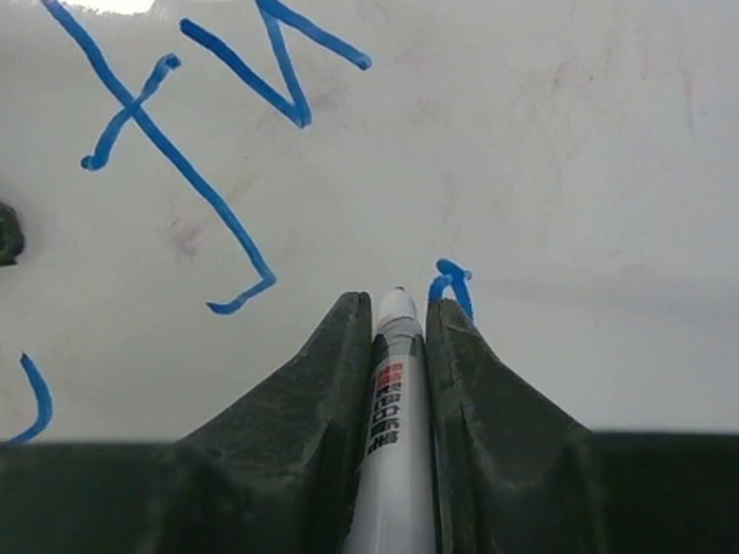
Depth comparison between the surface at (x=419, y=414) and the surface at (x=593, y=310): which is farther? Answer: The surface at (x=593, y=310).
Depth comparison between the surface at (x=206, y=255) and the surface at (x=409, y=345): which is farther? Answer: The surface at (x=206, y=255).
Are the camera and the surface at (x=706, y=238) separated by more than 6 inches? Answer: Yes.
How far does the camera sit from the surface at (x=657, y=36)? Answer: Approximately 8.0 inches.
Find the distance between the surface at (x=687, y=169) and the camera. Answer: Approximately 8.6 inches.
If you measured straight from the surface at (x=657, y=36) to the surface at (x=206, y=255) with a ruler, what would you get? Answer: Approximately 5.4 inches.
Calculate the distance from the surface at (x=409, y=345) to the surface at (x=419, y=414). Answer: Approximately 1.0 inches.
